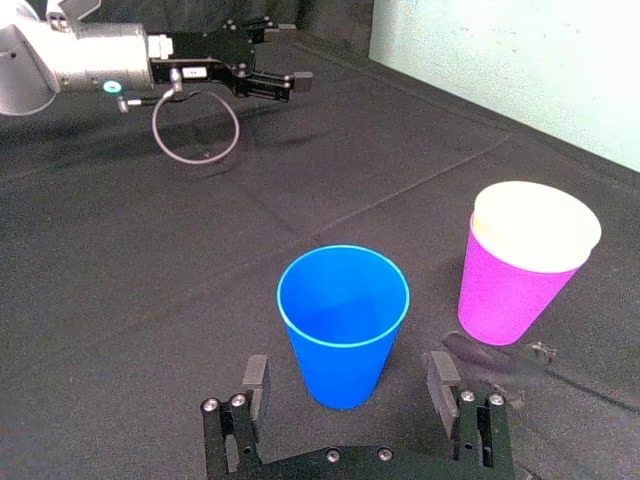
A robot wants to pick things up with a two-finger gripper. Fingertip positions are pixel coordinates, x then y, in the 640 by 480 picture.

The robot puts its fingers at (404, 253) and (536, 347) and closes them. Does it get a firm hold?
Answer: No

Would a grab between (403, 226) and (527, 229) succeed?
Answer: No

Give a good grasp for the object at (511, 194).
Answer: [[449, 228], [596, 284]]

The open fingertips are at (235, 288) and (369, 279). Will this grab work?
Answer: No

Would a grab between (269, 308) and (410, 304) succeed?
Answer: Yes

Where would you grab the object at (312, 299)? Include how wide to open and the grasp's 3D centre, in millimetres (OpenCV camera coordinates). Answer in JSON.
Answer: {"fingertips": [[262, 321], [422, 328]], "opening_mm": 84, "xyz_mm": [9, 41, 208]}

